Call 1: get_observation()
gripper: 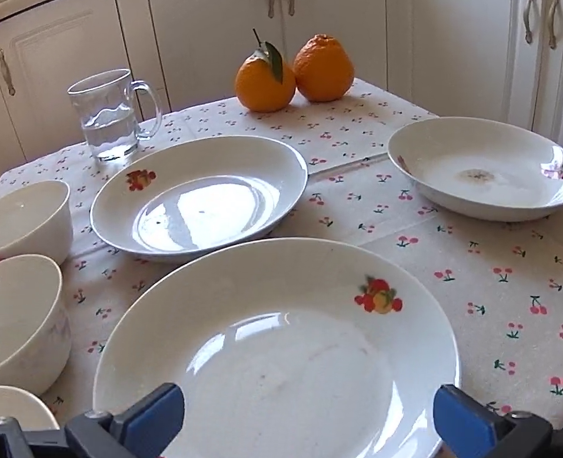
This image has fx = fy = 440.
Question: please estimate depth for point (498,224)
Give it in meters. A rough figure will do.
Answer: 0.32m.

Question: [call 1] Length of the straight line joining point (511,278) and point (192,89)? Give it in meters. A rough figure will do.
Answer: 1.16m.

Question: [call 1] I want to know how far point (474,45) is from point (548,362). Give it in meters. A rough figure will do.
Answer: 1.09m.

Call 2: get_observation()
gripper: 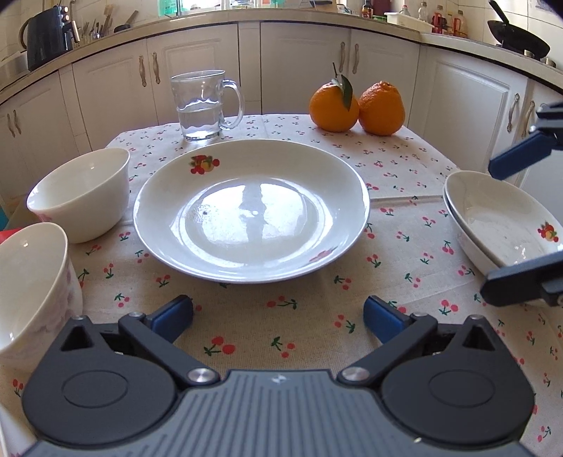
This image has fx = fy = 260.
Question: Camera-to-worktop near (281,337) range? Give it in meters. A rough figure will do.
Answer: 0.14m.

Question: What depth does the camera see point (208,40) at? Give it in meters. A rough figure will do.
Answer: 0.79m.

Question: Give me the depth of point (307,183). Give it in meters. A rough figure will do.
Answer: 0.25m.

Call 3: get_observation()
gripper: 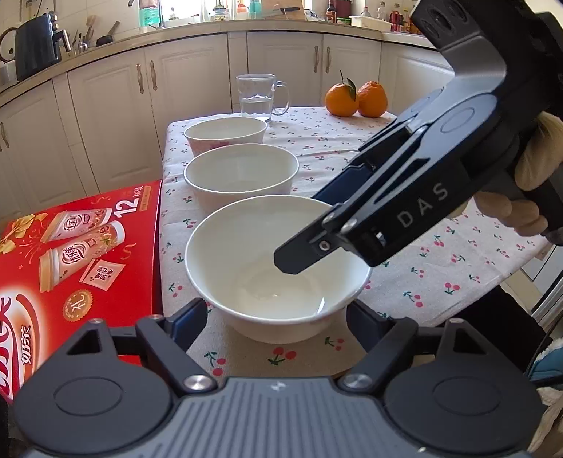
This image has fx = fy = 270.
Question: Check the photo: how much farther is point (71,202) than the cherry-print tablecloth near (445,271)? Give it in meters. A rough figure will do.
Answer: 0.14m.

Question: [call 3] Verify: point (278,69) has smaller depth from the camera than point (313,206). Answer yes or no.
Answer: No.

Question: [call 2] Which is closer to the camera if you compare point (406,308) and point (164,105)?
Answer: Point (406,308).

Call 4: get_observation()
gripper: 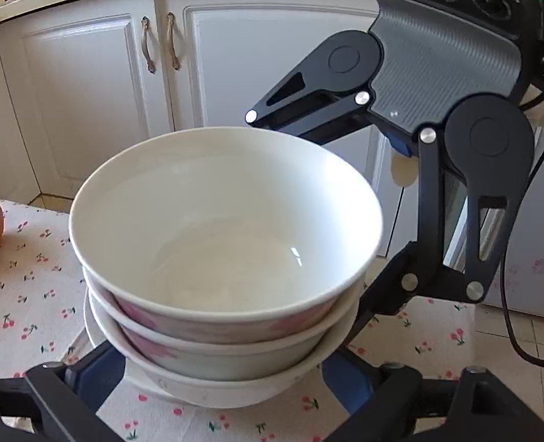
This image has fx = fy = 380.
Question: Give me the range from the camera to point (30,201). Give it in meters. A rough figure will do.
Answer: 1.22m.

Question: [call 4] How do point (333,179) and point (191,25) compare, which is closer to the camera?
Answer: Point (333,179).

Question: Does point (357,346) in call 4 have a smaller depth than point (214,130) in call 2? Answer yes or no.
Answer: Yes.

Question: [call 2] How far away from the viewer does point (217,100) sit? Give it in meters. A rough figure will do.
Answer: 0.32m.

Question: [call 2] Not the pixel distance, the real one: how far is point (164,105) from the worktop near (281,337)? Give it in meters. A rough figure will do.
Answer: 1.12m.

